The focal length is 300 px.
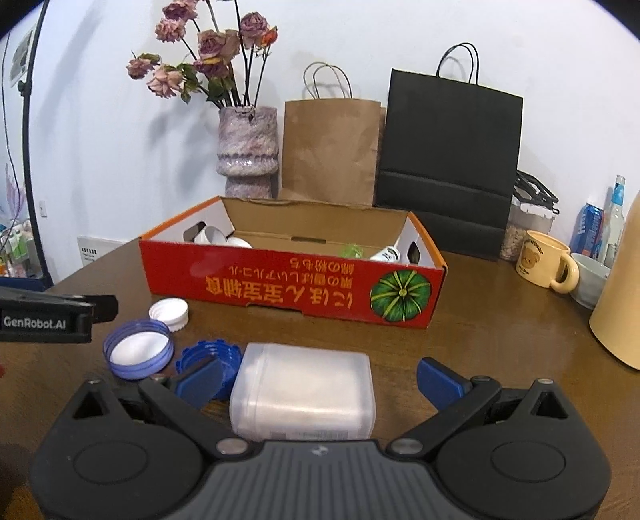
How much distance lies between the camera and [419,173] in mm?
483

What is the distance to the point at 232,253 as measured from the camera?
0.913 ft

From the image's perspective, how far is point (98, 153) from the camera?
0.751 m

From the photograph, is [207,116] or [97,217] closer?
[207,116]

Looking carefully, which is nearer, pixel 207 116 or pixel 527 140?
pixel 527 140

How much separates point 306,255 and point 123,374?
0.193m

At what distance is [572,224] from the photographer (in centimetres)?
51.9

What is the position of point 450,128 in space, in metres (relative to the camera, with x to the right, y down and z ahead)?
(0.226, -0.281, 0.432)

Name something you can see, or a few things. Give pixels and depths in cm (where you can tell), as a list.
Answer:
- desk (500, 340): 28.5 cm
- box (296, 280): 28.6 cm
- clear tub (305, 394)

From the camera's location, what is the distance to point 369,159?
53.5cm

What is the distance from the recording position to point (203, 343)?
0.223 metres

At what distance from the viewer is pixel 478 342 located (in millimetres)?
282

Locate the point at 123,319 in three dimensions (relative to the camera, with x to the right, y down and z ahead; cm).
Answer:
(-21.7, 3.4, 27.2)

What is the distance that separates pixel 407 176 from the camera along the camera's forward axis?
1.609 feet

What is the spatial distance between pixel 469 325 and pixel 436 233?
0.845 feet

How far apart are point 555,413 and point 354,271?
0.723 feet

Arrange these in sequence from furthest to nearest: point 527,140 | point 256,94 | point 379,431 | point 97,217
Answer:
point 97,217
point 256,94
point 527,140
point 379,431

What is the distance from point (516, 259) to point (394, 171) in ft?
0.991
